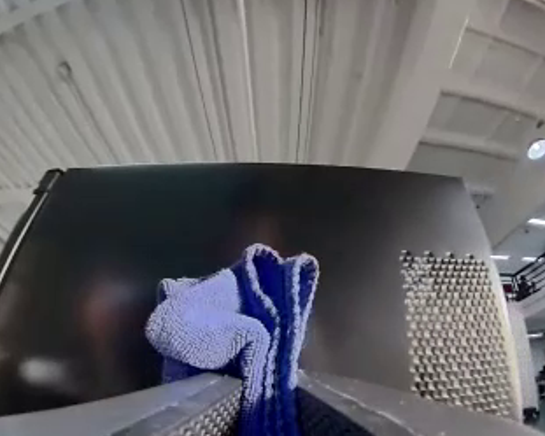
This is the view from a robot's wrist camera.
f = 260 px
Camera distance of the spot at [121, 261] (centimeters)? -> 14.6
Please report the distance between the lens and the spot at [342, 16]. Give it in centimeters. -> 141.3
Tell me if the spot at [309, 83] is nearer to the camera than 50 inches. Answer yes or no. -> No
